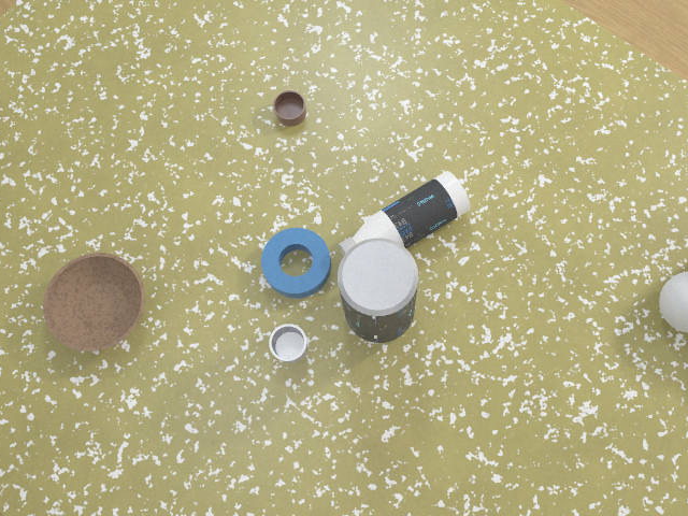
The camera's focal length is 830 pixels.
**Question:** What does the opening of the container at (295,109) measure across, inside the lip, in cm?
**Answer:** Roughly 2.9 cm

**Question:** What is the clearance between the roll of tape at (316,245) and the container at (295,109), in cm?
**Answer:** Roughly 11.4 cm

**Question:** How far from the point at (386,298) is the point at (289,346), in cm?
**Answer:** Roughly 15.1 cm

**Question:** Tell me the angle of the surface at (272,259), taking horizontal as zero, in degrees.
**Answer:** Roughly 1°

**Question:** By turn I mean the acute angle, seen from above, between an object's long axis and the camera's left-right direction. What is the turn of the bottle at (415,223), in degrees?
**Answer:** Roughly 32°

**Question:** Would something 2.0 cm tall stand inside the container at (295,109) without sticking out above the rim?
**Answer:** No

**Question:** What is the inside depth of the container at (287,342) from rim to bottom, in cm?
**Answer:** Roughly 2.0 cm

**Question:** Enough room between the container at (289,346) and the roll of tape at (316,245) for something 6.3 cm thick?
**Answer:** No

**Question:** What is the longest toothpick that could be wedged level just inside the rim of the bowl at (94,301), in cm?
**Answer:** Roughly 8.6 cm

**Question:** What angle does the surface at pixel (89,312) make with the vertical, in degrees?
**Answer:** Roughly 90°

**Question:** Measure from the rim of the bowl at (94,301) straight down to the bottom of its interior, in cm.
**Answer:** Roughly 2.1 cm

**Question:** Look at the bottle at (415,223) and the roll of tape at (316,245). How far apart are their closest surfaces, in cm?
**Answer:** Roughly 1.0 cm

